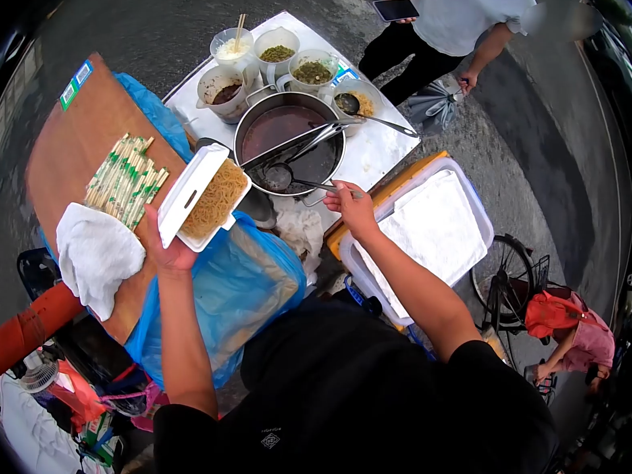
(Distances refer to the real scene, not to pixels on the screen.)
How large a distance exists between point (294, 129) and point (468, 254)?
27.61 inches

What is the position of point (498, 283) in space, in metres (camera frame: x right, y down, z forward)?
(1.241, 0.310, 1.337)

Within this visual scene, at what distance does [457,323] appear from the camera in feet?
1.16

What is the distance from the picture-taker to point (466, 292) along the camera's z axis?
68.20 inches

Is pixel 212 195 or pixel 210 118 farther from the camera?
pixel 210 118

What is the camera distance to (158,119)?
1.439 ft

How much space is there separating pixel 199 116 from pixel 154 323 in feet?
2.17

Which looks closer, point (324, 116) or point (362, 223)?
point (362, 223)

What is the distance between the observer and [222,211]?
37.9 centimetres

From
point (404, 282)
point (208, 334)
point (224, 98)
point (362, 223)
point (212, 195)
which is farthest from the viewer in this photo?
point (224, 98)

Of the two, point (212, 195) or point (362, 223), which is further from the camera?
point (362, 223)

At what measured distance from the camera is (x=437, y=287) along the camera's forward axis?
1.339 feet

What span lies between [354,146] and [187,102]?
0.63 m

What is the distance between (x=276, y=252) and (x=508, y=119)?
2.40m

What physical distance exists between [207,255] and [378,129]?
0.69 m

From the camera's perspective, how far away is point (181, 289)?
1.269 ft

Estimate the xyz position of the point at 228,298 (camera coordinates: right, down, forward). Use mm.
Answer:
(-210, 145, 553)

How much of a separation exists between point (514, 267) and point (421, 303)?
2037mm

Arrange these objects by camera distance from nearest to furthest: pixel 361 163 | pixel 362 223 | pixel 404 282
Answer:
pixel 404 282
pixel 362 223
pixel 361 163

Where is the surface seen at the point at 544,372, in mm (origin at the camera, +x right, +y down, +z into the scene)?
(1232, 737, 752)

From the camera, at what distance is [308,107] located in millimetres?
706

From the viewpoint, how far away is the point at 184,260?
389 mm

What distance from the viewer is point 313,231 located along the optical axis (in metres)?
0.80
